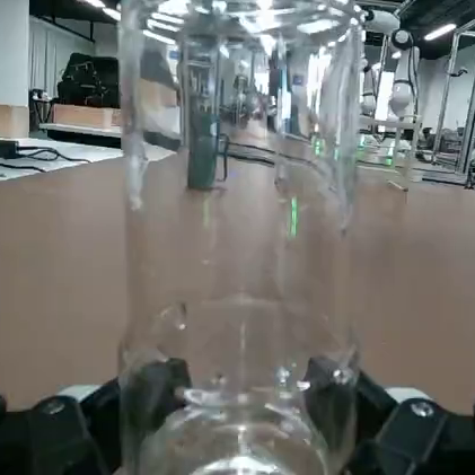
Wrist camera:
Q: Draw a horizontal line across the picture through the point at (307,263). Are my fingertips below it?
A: Yes
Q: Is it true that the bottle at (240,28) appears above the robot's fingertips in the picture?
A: Yes
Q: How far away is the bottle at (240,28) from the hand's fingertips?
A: Approx. 4.5 in
